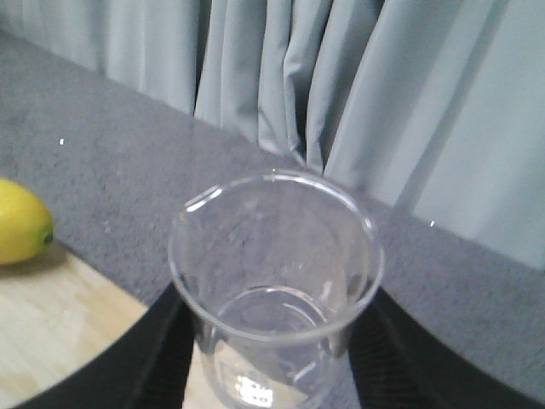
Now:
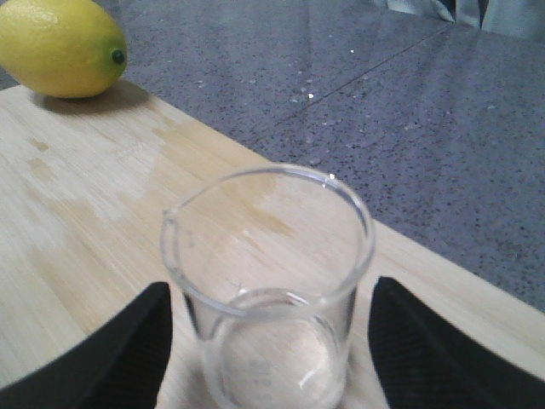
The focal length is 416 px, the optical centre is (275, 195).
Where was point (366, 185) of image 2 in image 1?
hidden
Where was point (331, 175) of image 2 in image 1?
hidden
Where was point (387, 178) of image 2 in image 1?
hidden
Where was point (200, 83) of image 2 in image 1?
[106, 226]
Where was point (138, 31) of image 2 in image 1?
[40, 154]
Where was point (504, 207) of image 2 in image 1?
hidden
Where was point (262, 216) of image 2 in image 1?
hidden
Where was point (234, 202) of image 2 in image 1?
hidden
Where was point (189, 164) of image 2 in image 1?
[109, 332]
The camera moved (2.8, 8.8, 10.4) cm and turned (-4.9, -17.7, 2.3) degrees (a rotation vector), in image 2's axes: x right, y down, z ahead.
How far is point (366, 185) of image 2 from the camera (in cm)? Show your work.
Same point in image 1: hidden, so can't triangulate
Estimated depth ≈ 23.0 cm
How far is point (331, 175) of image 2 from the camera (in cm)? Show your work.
Same point in image 1: hidden, so can't triangulate
Estimated depth ≈ 23.8 cm
